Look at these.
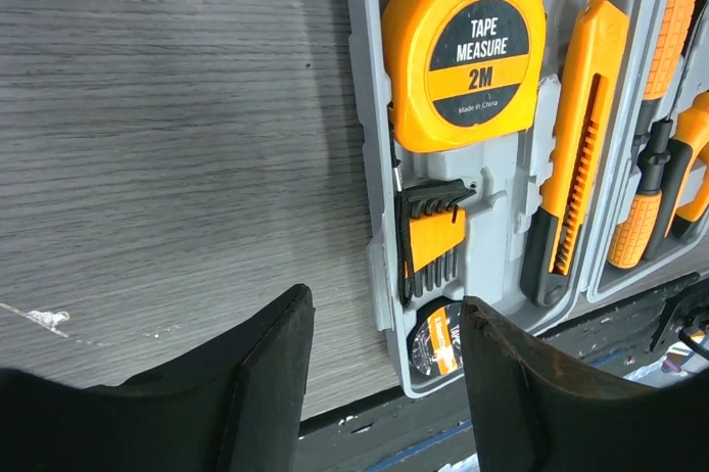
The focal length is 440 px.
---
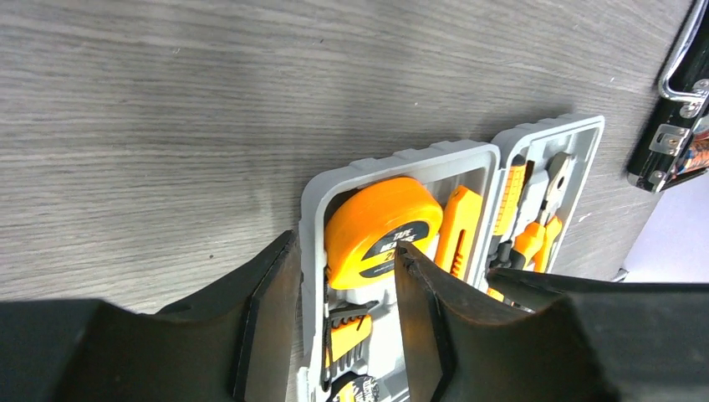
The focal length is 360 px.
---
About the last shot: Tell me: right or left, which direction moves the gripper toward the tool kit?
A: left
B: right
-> B
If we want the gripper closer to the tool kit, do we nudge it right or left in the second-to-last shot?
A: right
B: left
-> A
